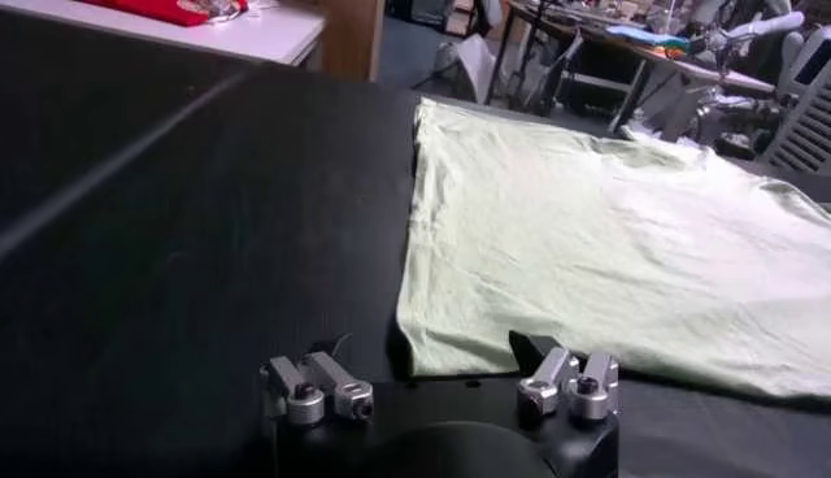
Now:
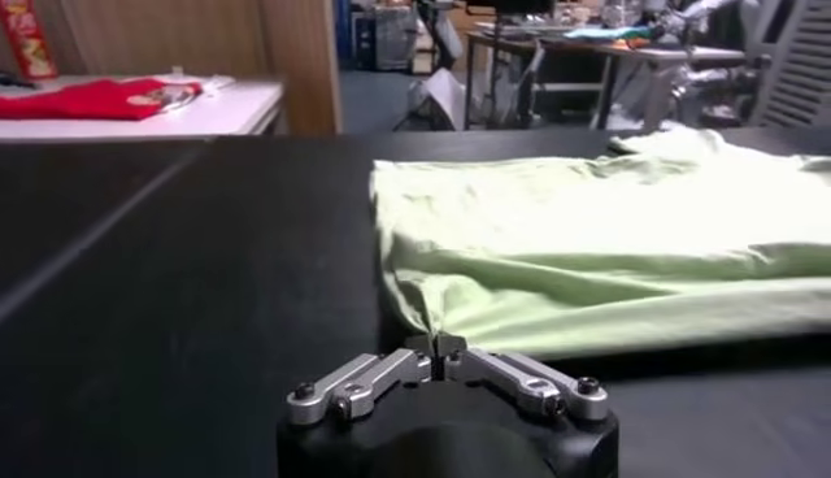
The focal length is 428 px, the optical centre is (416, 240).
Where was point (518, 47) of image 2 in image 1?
[558, 30]
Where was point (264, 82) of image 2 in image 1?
[307, 12]
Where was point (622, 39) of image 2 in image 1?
[661, 46]
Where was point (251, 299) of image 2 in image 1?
[298, 215]
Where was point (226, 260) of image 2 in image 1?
[276, 178]
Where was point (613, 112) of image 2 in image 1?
[634, 117]
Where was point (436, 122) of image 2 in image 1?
[459, 89]
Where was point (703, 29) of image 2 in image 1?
[743, 53]
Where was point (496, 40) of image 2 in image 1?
[538, 18]
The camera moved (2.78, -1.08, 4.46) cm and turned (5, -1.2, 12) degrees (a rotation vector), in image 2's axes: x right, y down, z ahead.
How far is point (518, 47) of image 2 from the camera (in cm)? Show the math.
Match in image 1: (558, 30)
Lens distortion: small
Corrected for the turn = (558, 30) rotated by (-5, 1.2, -12) degrees = (521, 49)
Parallax in x = 521 - 518 = 3 px, too small to triangulate
Depth ≈ 212.6 cm
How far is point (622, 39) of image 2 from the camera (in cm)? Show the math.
Match in image 1: (661, 46)
Lens distortion: small
Corrected for the turn = (661, 46) rotated by (-5, 1.2, -12) degrees = (622, 42)
Parallax in y = 42 - 39 = 3 px, too small to triangulate
Depth ≈ 169.6 cm
